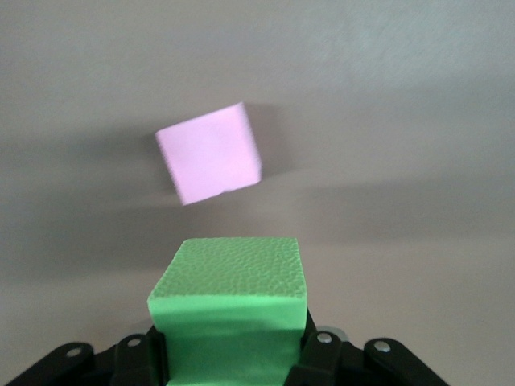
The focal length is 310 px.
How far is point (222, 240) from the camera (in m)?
0.165
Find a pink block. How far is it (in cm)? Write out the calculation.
Pixel: (210, 163)
Endpoints: (198, 116), (223, 192)
Size in the image = √((223 - 198)² + (192 - 116)²) = 80 px
Real size ≈ 5.8 cm
Depth = focal length · real size / size in the image = 310 · 5.8 / 80 = 22.5 cm
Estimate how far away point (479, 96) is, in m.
0.270
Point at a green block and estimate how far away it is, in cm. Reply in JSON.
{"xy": [229, 309], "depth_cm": 11.3}
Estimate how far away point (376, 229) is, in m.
0.311
